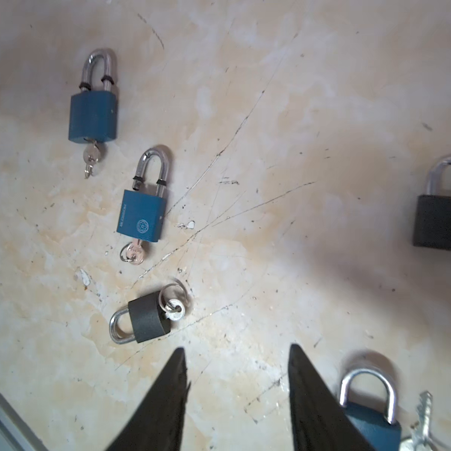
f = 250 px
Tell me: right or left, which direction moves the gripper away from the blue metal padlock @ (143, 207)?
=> right
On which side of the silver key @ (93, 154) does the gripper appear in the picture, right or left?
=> right
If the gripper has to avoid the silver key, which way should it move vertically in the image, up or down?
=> down
